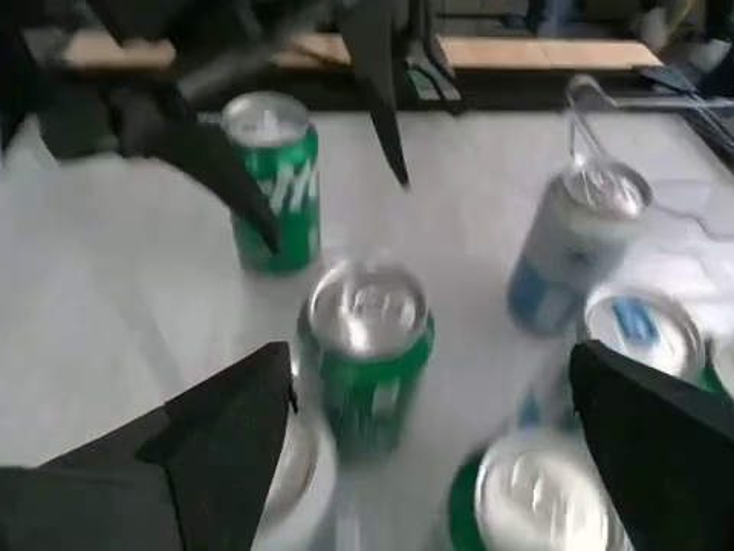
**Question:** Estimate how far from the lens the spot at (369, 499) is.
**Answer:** 28.7 cm from the camera.

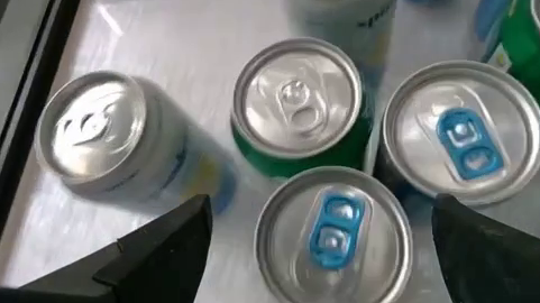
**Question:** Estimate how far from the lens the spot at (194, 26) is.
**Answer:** 33.3 cm from the camera.

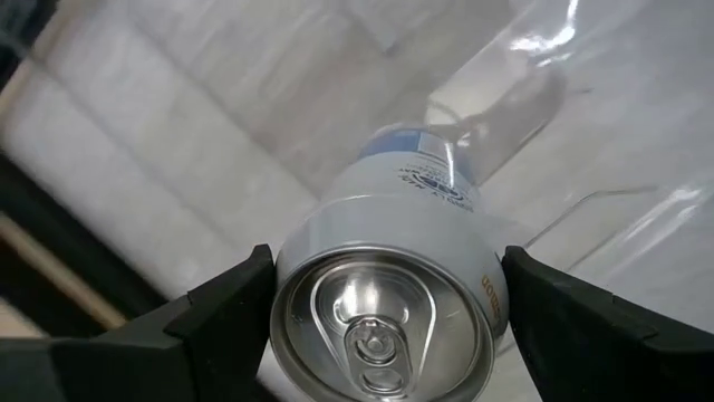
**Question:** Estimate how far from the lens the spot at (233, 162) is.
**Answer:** 22.9 cm from the camera.

